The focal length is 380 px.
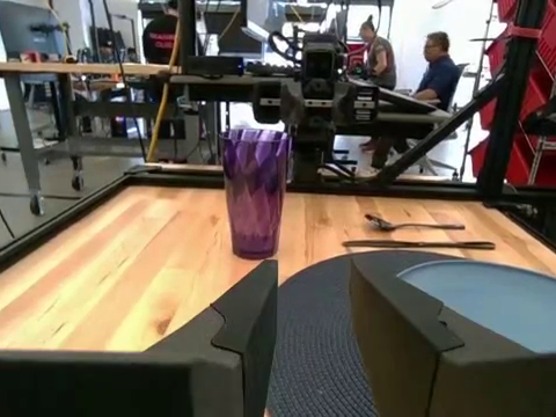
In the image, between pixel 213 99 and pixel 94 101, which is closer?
pixel 213 99

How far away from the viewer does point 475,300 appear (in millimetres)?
406

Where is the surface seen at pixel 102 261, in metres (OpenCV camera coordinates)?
(-0.225, 0.068, 0.482)

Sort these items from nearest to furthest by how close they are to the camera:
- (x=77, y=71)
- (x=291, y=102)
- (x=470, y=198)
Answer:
(x=291, y=102)
(x=470, y=198)
(x=77, y=71)

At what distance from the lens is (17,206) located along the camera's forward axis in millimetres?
2719

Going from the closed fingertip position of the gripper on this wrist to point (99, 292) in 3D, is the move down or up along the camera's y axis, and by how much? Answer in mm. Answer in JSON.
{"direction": "down", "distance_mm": 73}

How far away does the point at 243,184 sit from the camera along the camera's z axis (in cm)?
45.0

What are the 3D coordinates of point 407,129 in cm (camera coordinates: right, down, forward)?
(35.0, -21.5, 101.1)

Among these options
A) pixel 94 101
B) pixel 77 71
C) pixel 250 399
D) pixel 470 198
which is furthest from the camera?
pixel 94 101

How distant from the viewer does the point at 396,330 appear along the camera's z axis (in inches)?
2.84

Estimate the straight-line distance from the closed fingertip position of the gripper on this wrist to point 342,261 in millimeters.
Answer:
394

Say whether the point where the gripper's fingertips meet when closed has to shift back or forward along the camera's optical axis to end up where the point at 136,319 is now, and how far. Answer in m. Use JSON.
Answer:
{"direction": "forward", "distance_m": 0.265}

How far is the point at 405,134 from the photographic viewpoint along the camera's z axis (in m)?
1.022

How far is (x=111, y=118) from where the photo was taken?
3.276 m

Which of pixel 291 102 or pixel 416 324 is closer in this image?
pixel 416 324

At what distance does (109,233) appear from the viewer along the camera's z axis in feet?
1.829

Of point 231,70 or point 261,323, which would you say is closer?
point 261,323

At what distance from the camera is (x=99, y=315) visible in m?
0.377

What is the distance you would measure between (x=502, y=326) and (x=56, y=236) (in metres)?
0.578

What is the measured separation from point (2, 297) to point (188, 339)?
44.9 centimetres

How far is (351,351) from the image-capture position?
0.335 meters

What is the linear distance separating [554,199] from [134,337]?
2.522 feet

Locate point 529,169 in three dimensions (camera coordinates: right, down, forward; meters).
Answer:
(1.286, -0.198, 1.886)

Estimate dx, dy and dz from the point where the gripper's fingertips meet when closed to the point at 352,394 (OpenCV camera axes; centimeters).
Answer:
(4.7, 12.5, 18.0)

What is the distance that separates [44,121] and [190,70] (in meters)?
3.153

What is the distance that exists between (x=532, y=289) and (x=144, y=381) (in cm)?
50.4

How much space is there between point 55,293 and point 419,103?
0.945 metres
